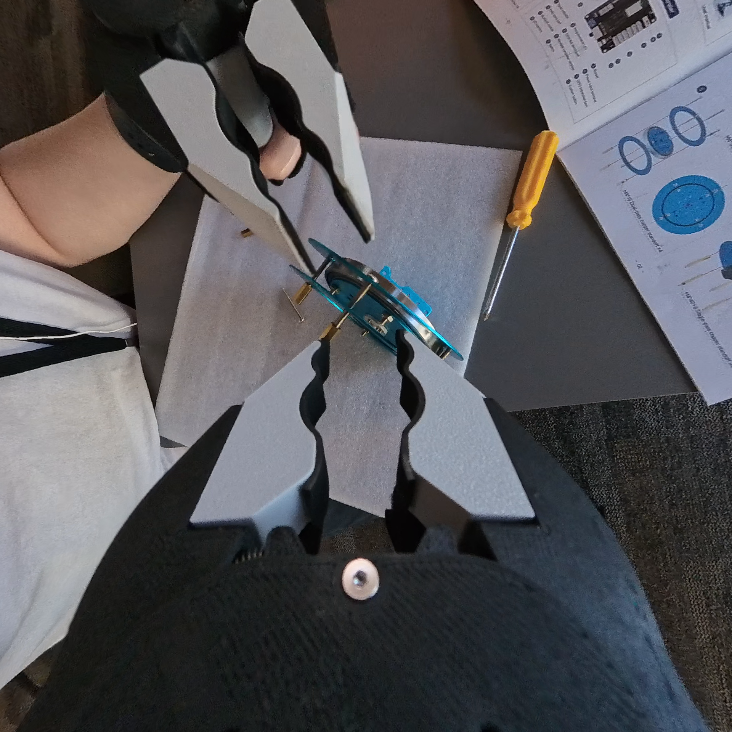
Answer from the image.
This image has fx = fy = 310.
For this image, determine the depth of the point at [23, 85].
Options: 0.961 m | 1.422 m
1.422 m
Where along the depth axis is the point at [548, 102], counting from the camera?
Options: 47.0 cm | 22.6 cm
22.6 cm
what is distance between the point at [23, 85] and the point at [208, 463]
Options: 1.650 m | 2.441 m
2.441 m
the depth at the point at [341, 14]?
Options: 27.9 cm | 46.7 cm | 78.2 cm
27.9 cm
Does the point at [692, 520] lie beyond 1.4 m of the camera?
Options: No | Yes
No
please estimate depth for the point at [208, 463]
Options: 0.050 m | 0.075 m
0.075 m
